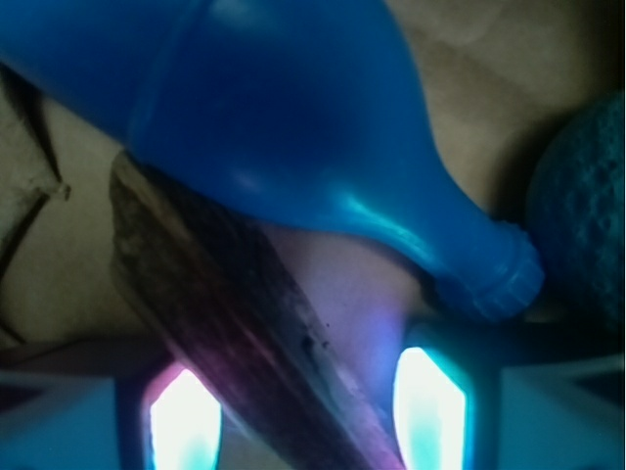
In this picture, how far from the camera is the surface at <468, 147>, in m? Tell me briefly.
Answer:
The z-distance from the camera to the surface at <468, 147> is 0.068m.
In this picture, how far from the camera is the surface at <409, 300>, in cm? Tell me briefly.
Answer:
The surface at <409, 300> sits 7.3cm from the camera.
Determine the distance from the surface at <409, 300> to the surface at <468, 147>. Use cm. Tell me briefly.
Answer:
Going straight from the surface at <409, 300> to the surface at <468, 147> covers 3.6cm.
